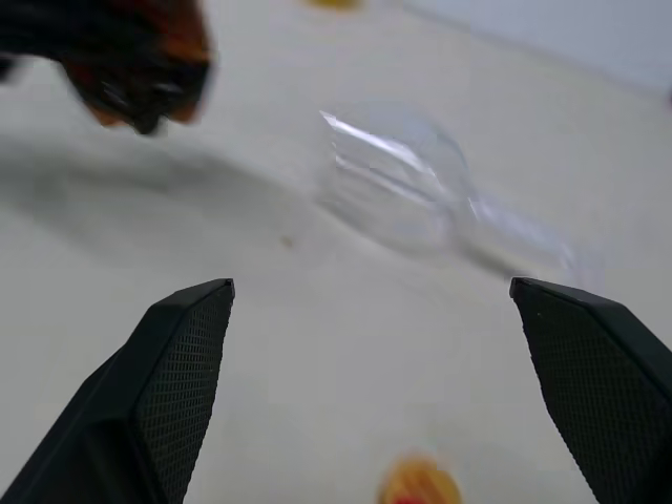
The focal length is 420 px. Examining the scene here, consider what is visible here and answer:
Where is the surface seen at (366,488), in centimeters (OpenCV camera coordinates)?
(1.5, 9.4, 16.2)

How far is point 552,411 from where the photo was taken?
8.4 cm

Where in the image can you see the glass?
(404, 189)

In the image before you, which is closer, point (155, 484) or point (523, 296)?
point (155, 484)

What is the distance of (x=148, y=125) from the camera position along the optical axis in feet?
0.725

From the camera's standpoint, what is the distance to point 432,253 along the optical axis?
0.269 m

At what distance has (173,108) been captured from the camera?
21.7cm

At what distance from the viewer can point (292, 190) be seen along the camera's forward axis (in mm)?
282

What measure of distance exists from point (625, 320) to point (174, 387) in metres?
0.077

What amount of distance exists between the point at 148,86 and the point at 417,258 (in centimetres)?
18.0

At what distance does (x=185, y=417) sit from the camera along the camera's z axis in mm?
72

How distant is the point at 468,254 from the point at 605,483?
0.211 m

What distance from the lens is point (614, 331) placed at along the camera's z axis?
6.8 centimetres

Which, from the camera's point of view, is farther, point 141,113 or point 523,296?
point 141,113

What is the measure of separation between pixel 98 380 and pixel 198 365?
20mm

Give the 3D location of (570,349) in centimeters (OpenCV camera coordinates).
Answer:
(4.6, 1.9, 7.8)

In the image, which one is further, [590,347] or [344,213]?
[344,213]

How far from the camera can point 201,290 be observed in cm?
8.8
